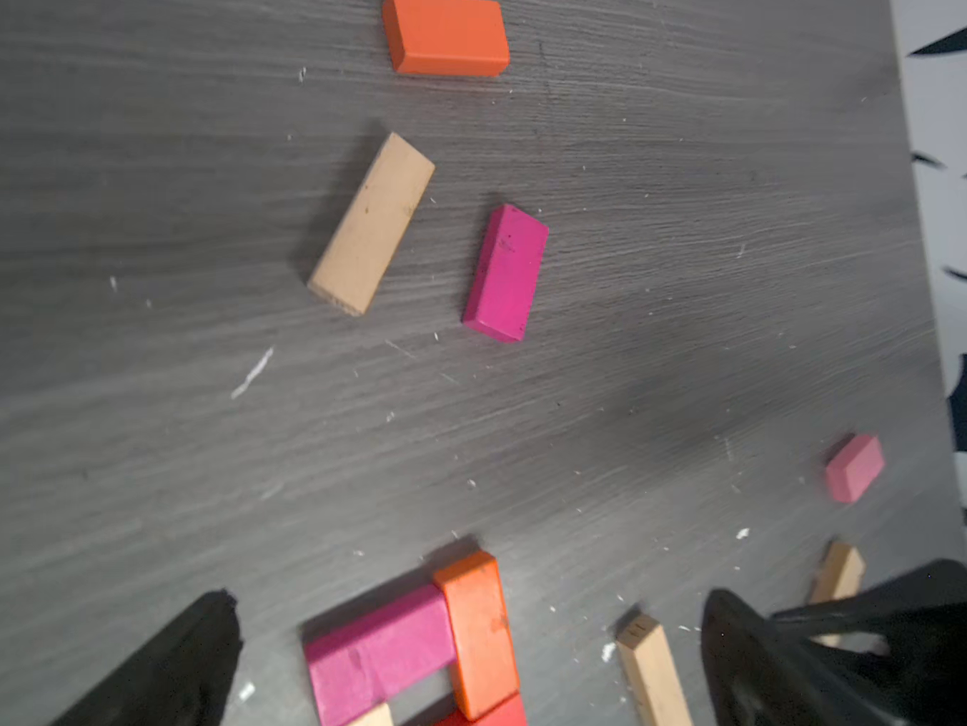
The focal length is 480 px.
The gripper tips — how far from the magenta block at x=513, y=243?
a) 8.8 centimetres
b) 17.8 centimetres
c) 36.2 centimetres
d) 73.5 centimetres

b

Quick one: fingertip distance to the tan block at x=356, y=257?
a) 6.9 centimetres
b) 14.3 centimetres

b

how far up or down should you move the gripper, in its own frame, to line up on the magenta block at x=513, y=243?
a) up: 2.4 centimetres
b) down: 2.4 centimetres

a

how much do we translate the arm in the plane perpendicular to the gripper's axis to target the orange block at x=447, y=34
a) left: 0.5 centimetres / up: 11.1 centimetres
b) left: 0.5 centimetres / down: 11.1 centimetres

a

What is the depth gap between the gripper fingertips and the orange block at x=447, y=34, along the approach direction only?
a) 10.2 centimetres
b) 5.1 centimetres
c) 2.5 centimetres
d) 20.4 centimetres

d

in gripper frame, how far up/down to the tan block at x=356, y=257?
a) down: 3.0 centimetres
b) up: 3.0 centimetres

b

